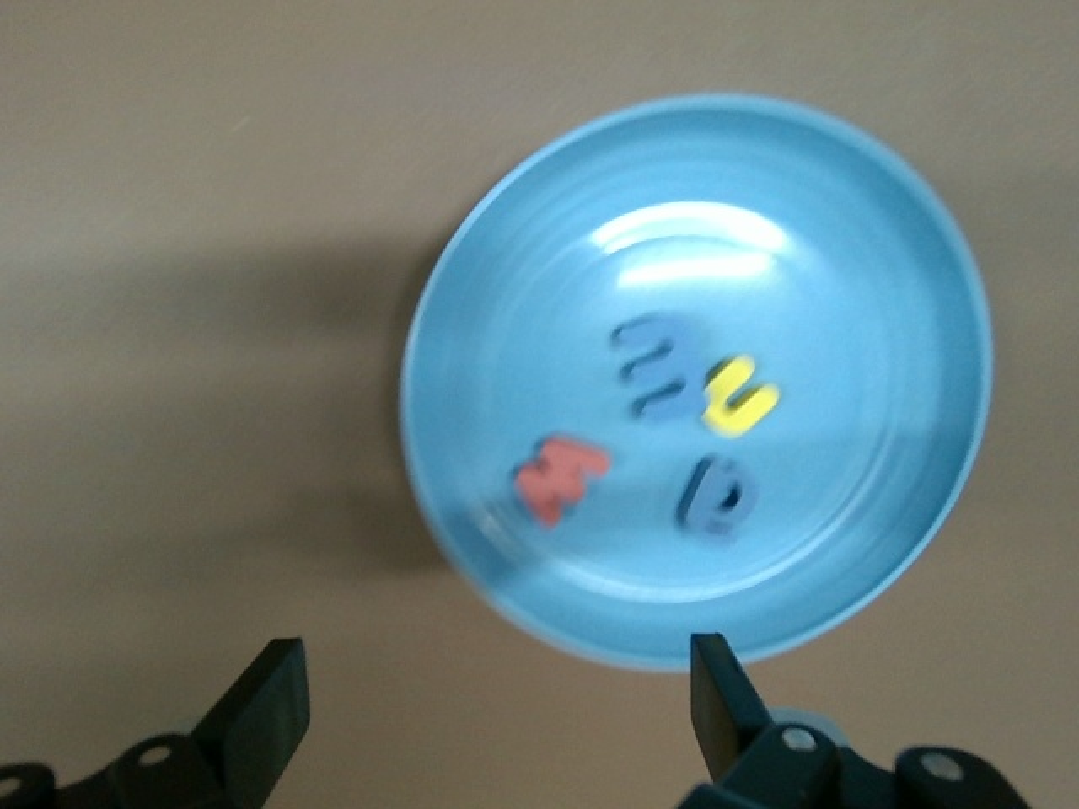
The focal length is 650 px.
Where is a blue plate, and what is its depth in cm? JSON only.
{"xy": [698, 354], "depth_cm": 23.5}
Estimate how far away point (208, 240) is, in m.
0.225
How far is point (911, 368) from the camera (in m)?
0.229
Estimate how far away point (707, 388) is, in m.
0.234
